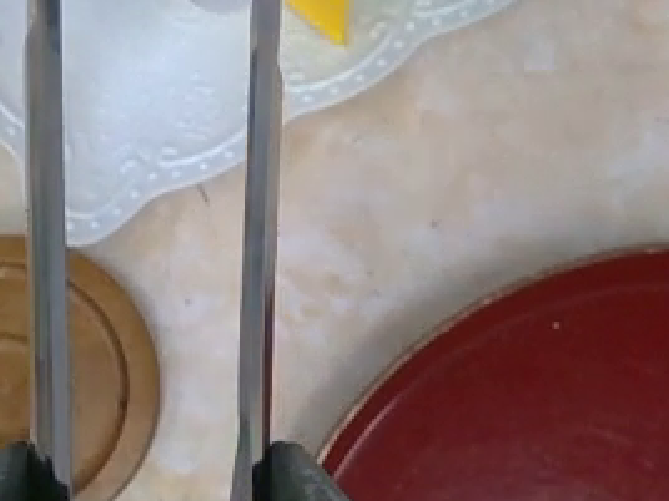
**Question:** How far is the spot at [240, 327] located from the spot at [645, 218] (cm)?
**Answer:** Just about 15.0 centimetres.

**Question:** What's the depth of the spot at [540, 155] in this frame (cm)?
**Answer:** Maybe 40.6 centimetres.

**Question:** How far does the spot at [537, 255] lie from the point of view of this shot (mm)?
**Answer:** That's 400 millimetres.

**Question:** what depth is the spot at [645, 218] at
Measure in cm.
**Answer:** Its depth is about 40.6 centimetres.

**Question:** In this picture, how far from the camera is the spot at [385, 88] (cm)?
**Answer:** 40.6 centimetres, roughly.

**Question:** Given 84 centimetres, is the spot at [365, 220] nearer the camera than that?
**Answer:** Yes

